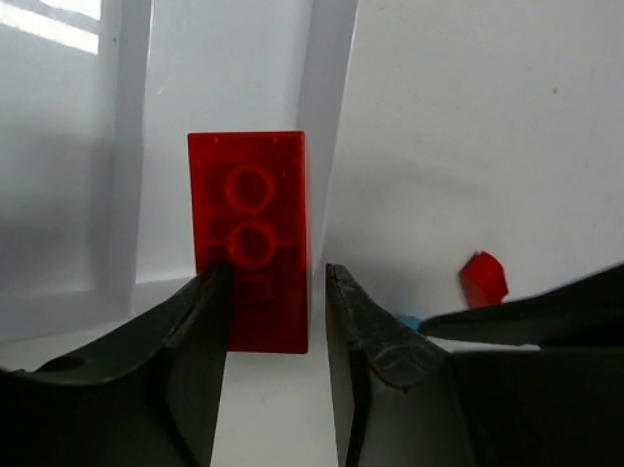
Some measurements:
Operator: Checking: how far is the point at (290, 155) from my camera right now?
A. 6.7 cm
B. 19.1 cm
C. 13.5 cm
D. 9.5 cm
Robot: C. 13.5 cm
Operator: Depth ordering question: the point at (359, 245) in front of the point at (195, 31) relative to the camera?
A. Yes
B. No
Robot: B. No
Operator: the depth at the point at (601, 130)?
A. 25.2 cm
B. 55.2 cm
Robot: B. 55.2 cm
Operator: Tell me how far it is between the point at (195, 31) and the point at (359, 245).
A. 53.4 cm
B. 10.7 cm
C. 18.2 cm
D. 31.2 cm
Robot: C. 18.2 cm
Operator: Report the depth value at the point at (170, 462).
A. 16.6 cm
B. 31.6 cm
C. 8.7 cm
Robot: C. 8.7 cm
Operator: In this picture, how far from the camera is the point at (93, 302)?
A. 22.6 cm
B. 15.1 cm
C. 6.7 cm
D. 10.0 cm
Robot: A. 22.6 cm
Operator: Is it more than 12 cm from the camera to the point at (200, 114)?
A. No
B. Yes
Robot: B. Yes
